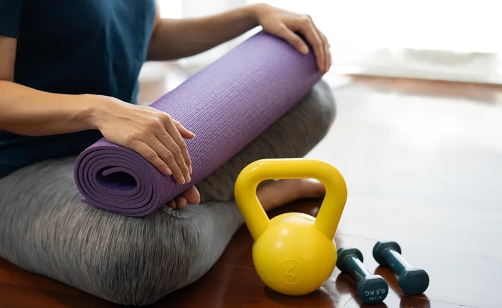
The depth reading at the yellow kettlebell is 1.5 m.
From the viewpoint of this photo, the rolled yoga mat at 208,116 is 1.5 m away.
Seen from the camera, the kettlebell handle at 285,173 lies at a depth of 1.5 m.
